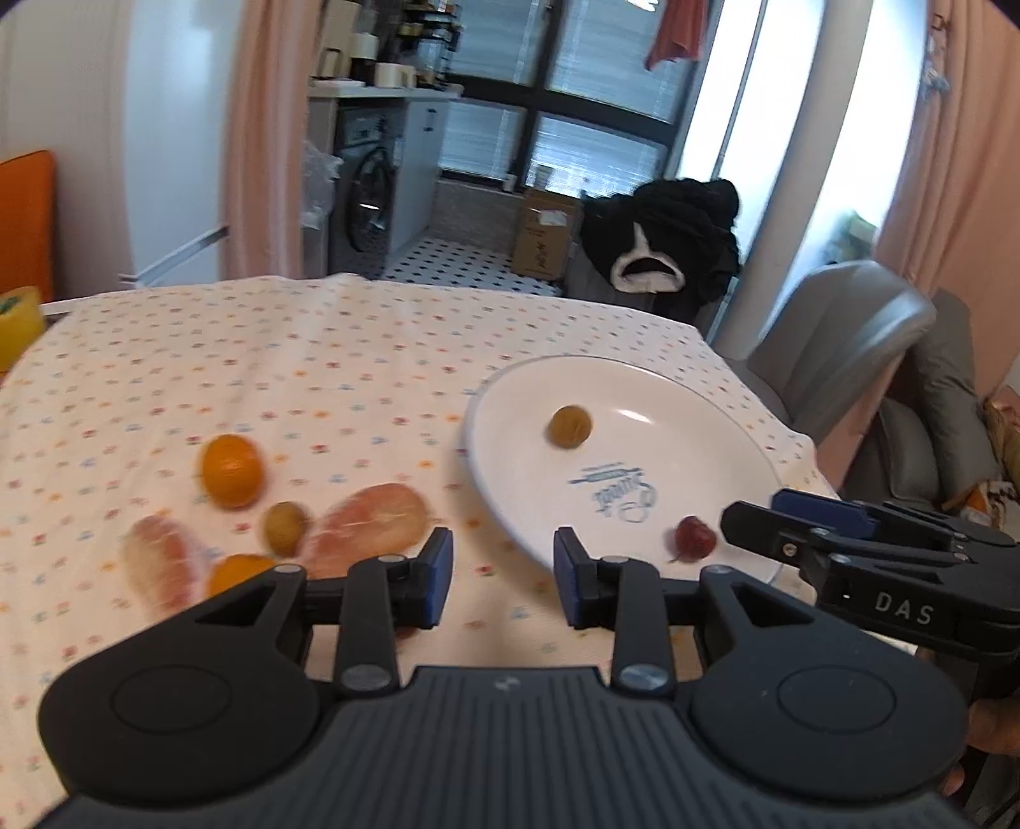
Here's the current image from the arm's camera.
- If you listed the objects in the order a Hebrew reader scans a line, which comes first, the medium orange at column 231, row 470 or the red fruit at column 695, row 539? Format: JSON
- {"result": "the red fruit"}
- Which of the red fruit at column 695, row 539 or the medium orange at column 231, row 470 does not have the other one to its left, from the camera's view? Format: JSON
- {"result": "the medium orange"}
